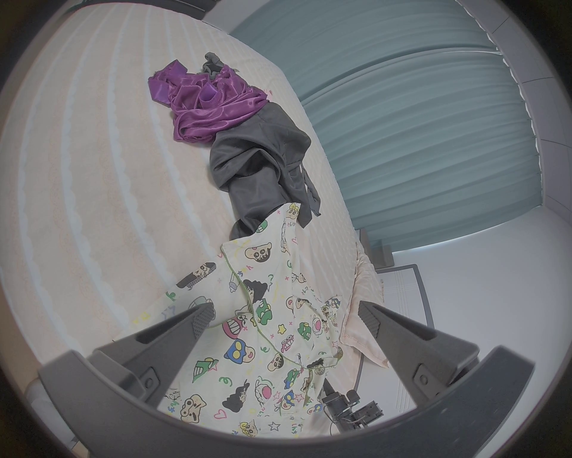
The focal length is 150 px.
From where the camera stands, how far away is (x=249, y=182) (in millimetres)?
272

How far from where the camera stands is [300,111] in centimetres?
87.3

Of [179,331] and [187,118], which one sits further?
[187,118]

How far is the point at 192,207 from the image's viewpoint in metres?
0.22

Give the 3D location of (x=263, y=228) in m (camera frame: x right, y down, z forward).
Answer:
(-0.040, -0.002, 0.274)

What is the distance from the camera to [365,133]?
1115 millimetres

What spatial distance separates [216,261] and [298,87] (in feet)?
5.57

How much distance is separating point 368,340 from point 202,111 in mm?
965

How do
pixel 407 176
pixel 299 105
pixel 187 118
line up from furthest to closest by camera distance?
pixel 407 176
pixel 299 105
pixel 187 118

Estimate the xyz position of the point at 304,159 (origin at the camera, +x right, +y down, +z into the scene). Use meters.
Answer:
(0.085, -0.314, 0.654)

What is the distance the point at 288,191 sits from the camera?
344 mm

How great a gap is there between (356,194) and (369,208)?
186 mm

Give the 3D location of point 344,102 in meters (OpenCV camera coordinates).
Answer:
(0.518, -1.113, 1.068)

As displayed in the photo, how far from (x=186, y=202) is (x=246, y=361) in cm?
28.1

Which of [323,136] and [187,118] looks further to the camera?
[323,136]

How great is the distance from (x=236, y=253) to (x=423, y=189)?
1.61 metres

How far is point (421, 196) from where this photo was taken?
1.10 metres

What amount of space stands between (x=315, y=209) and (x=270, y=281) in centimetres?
39.5

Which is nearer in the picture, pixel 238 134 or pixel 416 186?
pixel 238 134

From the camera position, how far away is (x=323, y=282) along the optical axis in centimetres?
51.2

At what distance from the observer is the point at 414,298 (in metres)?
0.83

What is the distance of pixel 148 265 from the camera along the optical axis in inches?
5.92

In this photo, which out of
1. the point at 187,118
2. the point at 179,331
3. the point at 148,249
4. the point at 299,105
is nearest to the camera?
the point at 179,331
